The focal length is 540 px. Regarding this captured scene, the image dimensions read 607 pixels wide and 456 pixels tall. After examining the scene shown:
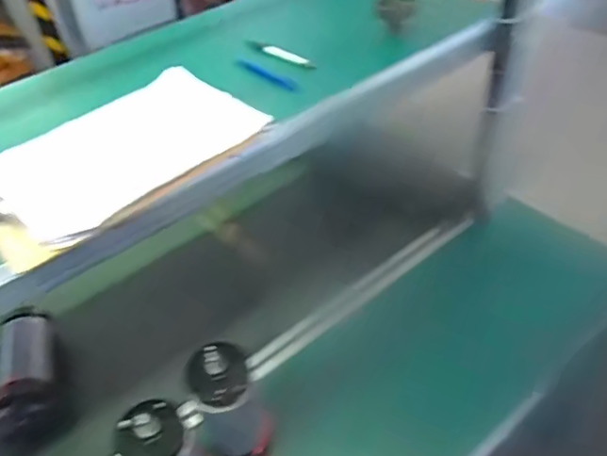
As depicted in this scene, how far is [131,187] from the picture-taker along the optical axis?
75.1cm

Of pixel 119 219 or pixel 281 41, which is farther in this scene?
pixel 281 41

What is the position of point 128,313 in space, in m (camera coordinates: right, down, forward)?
(-0.378, 0.184, 1.168)

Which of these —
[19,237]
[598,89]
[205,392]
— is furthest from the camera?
[598,89]

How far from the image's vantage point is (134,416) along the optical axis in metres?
0.61

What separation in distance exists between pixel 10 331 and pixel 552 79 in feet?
3.31

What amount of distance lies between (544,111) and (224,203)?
679 millimetres

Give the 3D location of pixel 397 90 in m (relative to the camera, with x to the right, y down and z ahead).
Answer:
(0.174, -0.255, 1.004)

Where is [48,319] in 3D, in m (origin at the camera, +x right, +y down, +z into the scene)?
(-0.450, 0.162, 0.954)

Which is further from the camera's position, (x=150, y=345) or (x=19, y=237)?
(x=150, y=345)

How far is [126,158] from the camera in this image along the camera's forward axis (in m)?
0.75

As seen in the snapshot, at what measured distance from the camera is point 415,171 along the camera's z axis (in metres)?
1.15

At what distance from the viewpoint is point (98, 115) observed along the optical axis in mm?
755

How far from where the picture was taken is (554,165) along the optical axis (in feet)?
3.79

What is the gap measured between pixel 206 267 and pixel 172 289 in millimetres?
92

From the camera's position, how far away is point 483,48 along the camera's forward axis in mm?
872

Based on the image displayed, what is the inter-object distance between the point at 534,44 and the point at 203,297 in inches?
32.02

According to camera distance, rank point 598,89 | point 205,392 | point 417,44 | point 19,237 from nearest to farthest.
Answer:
point 19,237 < point 205,392 < point 598,89 < point 417,44

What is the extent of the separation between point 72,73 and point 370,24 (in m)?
0.64

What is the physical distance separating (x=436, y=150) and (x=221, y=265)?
518mm

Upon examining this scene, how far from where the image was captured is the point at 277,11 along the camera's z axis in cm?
114.8

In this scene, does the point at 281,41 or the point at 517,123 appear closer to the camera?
the point at 517,123

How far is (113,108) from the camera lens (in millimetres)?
761
